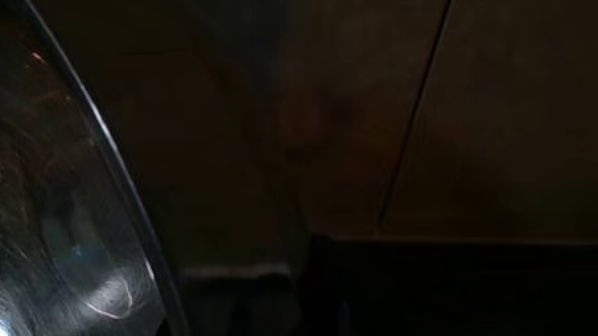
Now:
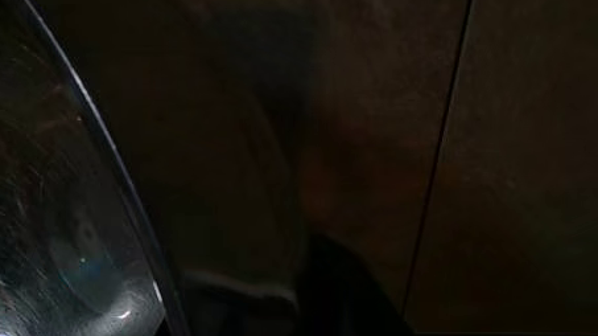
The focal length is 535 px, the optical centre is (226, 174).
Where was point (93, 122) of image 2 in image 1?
on the gripper
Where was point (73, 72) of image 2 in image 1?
on the gripper
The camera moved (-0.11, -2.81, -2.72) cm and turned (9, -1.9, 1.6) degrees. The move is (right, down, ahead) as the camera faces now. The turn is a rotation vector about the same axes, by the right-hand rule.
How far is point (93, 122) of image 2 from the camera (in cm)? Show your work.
Same point in image 1: it moves with the camera, so can't triangulate
Estimated depth: about 5.6 cm
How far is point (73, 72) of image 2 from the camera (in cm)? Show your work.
Same point in image 1: it moves with the camera, so can't triangulate
Estimated depth: about 5.6 cm
